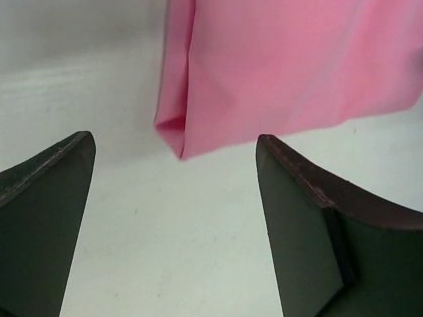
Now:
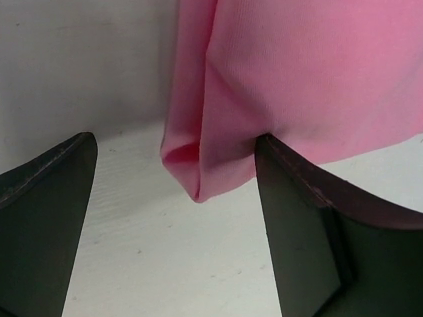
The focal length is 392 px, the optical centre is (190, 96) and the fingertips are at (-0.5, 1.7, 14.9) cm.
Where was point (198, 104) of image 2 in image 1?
[183, 87]
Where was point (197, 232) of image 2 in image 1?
[181, 189]
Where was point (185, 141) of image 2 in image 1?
[173, 115]
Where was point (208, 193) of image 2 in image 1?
[190, 154]
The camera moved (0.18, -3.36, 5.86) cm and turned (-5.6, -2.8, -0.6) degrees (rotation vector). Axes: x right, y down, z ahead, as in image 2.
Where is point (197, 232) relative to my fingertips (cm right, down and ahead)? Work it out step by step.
Match in image 1: (181, 189)
Lens distortion: small
With the camera's turn undone = (181, 189) rotated by (5.6, 2.8, 0.6) degrees = (199, 149)
Shift in y = 149 - 232 = -83 px
Pixels from centre = 149 - 96 = 53 px
Depth = (focal length × move down - pixels from centre × move ahead) / shift = (392 × (-3.36) - 53 × 5.86) / (-83) = (-1317.12 - 310.58) / (-83) = -1627.7 / (-83) = 19.6 cm
Right of the camera = (x - centre x) × depth / focal length = (197 - 190) × 19.6 / 392 = 0.4 cm
Down from the camera = (y - centre y) × depth / focal length = (232 - 96) × 19.6 / 392 = 6.8 cm
Offset = (right, down, depth) - fingertips = (0.4, 6.8, 19.6) - (-0.5, 1.7, 14.9) = (0.9, 5.1, 4.7) cm
Would closing now pinch that exact spot? no
